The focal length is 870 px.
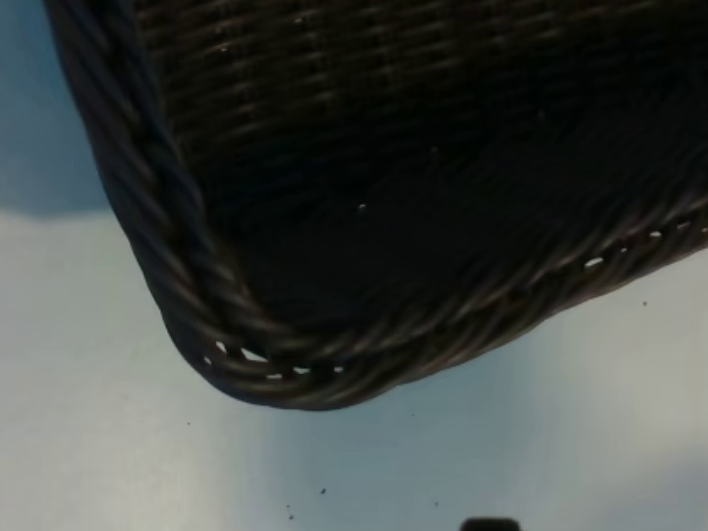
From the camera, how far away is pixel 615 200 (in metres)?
0.20

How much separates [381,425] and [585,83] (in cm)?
11.5

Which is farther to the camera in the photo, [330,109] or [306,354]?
[330,109]

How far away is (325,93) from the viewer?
0.731 ft

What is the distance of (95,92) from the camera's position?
0.14 metres

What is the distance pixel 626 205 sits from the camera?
7.60 inches

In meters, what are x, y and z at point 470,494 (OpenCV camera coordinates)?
(0.035, 0.069, 0.264)

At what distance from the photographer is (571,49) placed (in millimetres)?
255

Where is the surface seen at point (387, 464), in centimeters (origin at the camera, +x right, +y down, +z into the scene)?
(1.0, 5.7, 25.0)

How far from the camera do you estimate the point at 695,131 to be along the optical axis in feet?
0.74

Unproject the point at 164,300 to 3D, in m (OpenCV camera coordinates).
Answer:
(-0.033, 0.006, 0.152)

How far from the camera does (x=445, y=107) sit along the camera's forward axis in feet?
0.78

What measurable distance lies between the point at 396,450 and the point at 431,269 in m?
0.09

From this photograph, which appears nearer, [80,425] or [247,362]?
[247,362]

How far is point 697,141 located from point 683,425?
0.401 ft

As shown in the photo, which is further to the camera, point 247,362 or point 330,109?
point 330,109

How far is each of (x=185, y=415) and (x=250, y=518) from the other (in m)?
0.03

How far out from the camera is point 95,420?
21.7 centimetres

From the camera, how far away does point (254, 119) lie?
0.705 ft

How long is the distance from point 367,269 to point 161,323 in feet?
0.21

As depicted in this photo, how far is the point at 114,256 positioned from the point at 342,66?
74mm
